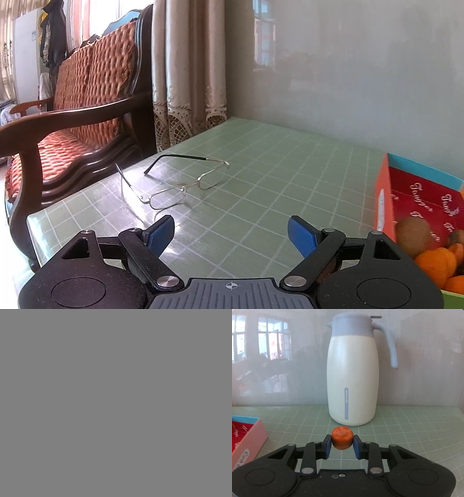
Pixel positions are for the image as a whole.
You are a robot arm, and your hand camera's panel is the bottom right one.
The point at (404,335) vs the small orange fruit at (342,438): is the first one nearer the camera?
No
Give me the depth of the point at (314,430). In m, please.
Roughly 0.273 m
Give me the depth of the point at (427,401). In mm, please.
Roughly 396 mm
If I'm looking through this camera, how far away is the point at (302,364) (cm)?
Roughly 35.5 cm
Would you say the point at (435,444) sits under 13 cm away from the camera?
No
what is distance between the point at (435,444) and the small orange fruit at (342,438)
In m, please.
Roughly 0.250 m
